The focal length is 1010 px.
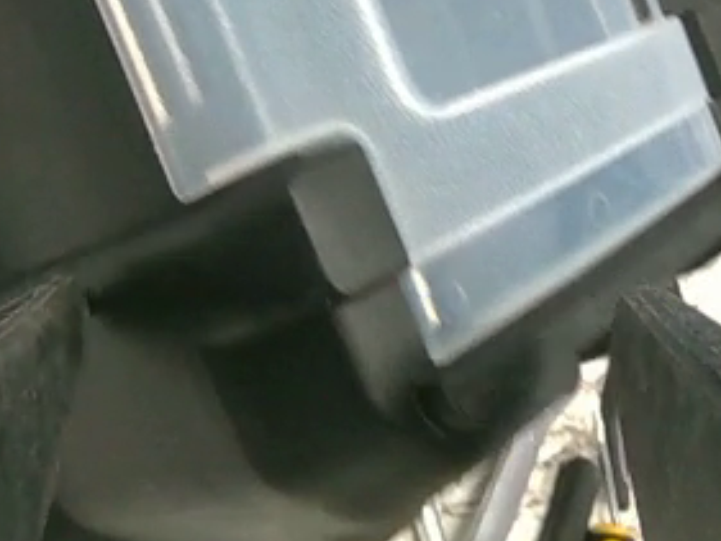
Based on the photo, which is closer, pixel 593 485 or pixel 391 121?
pixel 391 121

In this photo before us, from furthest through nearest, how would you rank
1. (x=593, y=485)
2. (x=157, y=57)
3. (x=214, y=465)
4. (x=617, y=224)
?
(x=593, y=485)
(x=617, y=224)
(x=214, y=465)
(x=157, y=57)

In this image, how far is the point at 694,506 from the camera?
11.3cm

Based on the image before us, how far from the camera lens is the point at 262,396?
14.1 cm

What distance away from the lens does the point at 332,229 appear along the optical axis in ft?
0.44

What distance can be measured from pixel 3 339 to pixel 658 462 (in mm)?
81

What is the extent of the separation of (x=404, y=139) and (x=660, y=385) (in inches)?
1.96

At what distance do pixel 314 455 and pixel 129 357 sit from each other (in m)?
0.03

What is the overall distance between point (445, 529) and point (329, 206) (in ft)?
0.99

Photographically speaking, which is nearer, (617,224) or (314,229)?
(314,229)

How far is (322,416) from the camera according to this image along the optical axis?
0.14 meters

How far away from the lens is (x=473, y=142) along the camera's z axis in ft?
0.51

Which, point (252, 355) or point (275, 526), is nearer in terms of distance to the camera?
point (252, 355)

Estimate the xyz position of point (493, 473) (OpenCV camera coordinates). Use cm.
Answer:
(5.6, 8.5, 42.9)

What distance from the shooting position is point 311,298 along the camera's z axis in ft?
0.43

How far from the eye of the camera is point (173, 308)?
144 millimetres

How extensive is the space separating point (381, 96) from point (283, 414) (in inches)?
1.84

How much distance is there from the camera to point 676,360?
0.12 meters

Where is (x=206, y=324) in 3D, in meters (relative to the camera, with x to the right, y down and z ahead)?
(-0.021, 0.007, 0.143)

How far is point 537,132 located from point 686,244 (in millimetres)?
46

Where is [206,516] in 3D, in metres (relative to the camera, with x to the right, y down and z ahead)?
(-0.024, 0.038, 0.162)

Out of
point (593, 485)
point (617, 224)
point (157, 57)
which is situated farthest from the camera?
point (593, 485)

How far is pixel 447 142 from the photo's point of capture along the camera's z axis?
0.495ft
